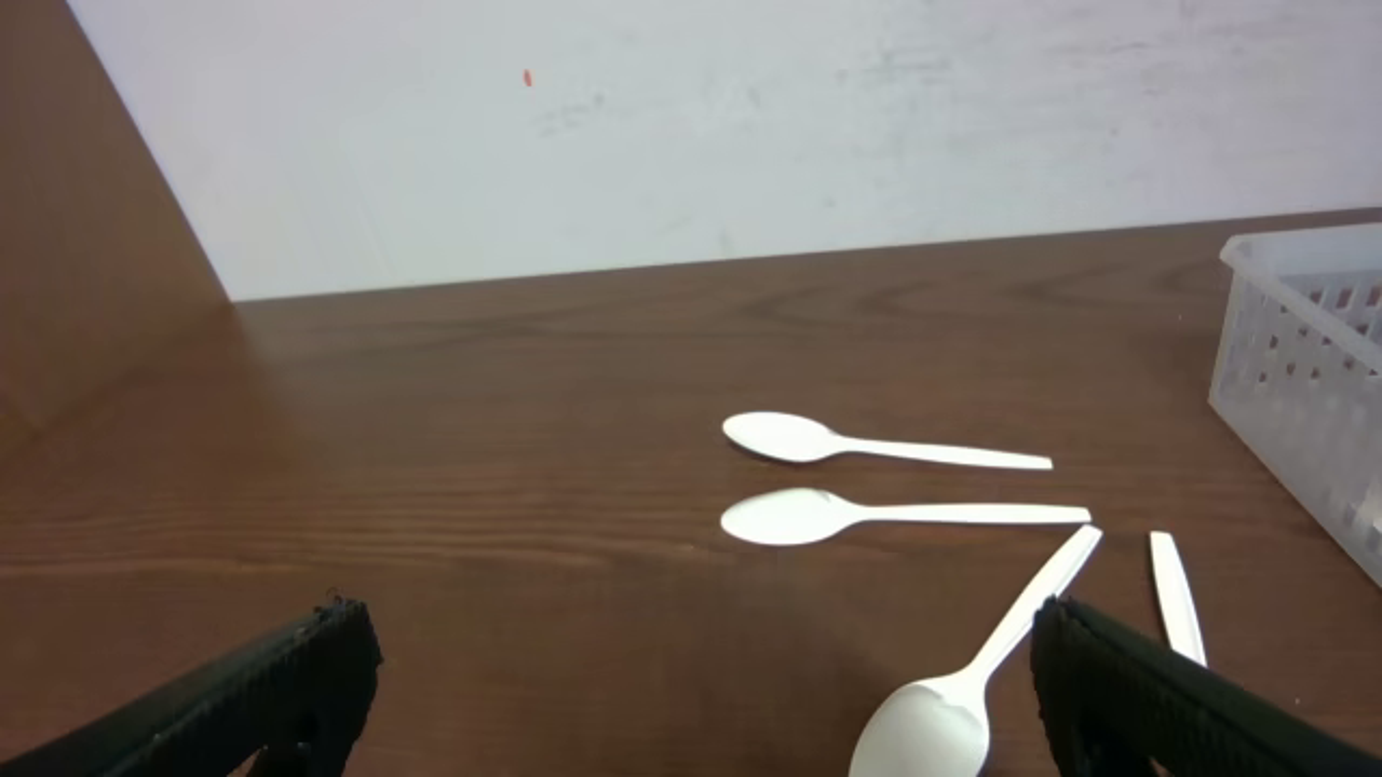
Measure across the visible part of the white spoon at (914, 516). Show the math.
Physical span ≈ 17.0 cm
Endpoints: (722, 516), (1089, 516)
Apparent span = 1089 − 722 = 367 px
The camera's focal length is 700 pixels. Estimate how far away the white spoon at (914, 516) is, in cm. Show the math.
Distance = focal length × physical span ÷ apparent span = 700 × 17.0 ÷ 367 = 32.4 cm
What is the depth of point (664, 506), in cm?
36.1
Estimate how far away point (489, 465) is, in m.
0.407
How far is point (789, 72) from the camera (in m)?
0.512
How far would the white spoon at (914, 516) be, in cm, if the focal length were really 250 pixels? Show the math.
Distance = focal length × physical span ÷ apparent span = 250 × 17.0 ÷ 367 = 11.6 cm
